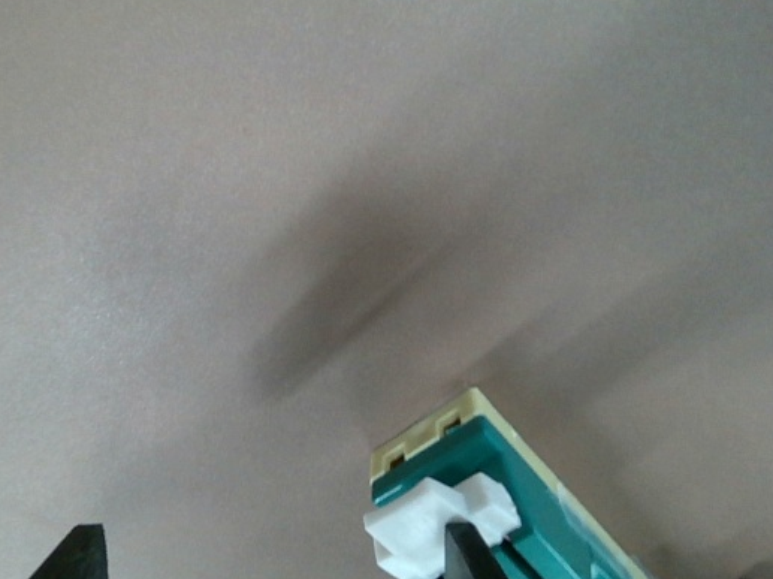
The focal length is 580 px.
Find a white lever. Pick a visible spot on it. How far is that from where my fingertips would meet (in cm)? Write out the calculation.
Where the fingertips would meet: pixel (276, 531), depth: about 16.4 cm
White lever: pixel (431, 525), depth: about 14.8 cm
Forward = object depth - fingertip depth = 14.8 - 16.4 = -1.6 cm
Right of the fingertips: about 4.1 cm
Down from the fingertips: about -0.7 cm
Total distance = sqrt(forward^2 + right^2 + down^2) = sqrt((-1.6)^2 + 4.1^2 + (-0.7)^2) = 4.5 cm
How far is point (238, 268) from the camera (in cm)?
18.0
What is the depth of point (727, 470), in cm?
18.4
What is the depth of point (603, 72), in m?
0.145
